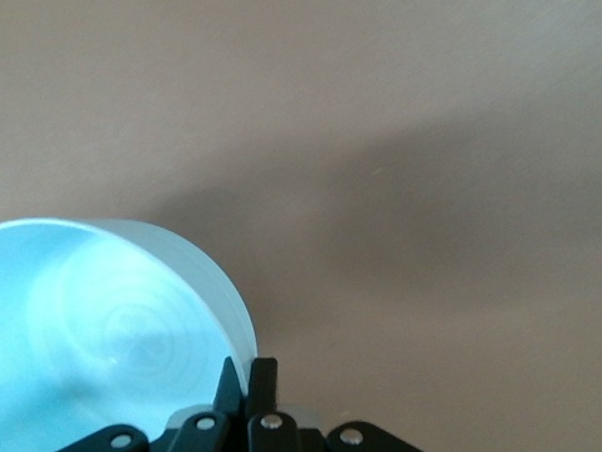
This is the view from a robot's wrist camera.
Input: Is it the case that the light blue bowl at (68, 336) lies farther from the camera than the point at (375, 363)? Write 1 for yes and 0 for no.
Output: 0
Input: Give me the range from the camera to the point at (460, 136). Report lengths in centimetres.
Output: 29.0
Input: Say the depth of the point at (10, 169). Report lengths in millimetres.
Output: 356
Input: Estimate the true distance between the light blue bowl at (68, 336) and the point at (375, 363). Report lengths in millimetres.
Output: 212
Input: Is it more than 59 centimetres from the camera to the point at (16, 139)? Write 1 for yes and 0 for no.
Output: 0
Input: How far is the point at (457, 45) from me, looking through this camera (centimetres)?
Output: 27.8
